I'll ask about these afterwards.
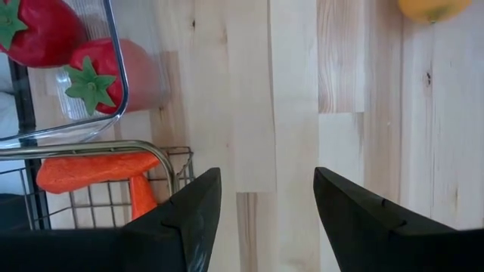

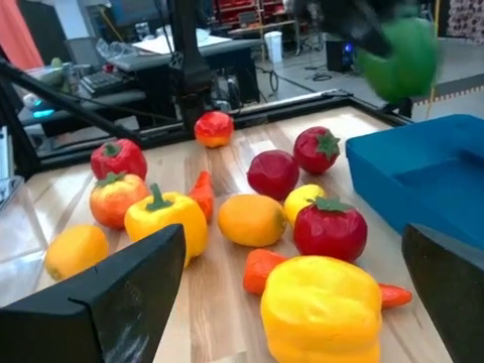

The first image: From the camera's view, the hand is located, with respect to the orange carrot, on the right.
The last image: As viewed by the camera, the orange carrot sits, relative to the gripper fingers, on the right.
